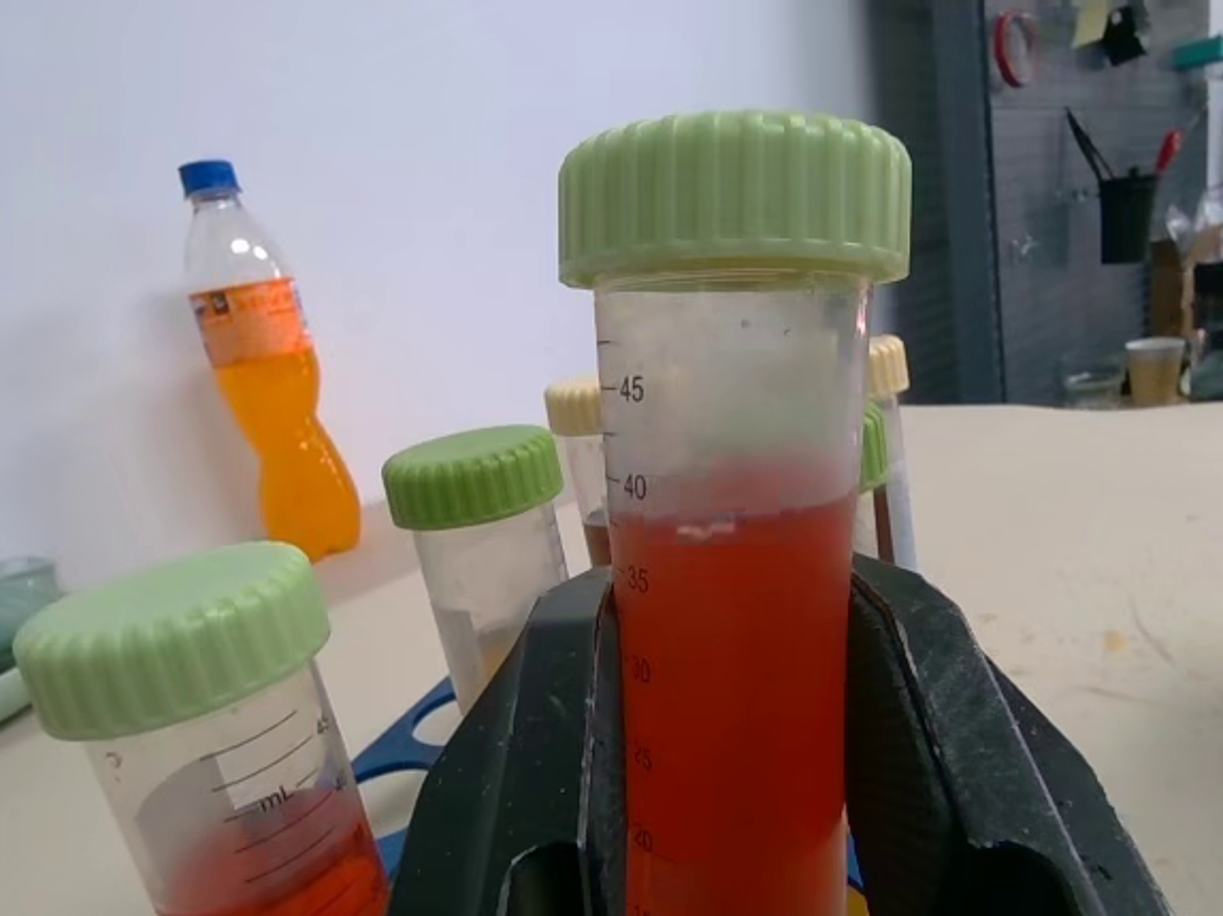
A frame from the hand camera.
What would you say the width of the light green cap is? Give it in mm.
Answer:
14 millimetres
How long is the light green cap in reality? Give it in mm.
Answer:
31 millimetres
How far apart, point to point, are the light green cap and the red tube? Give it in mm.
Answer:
38 millimetres
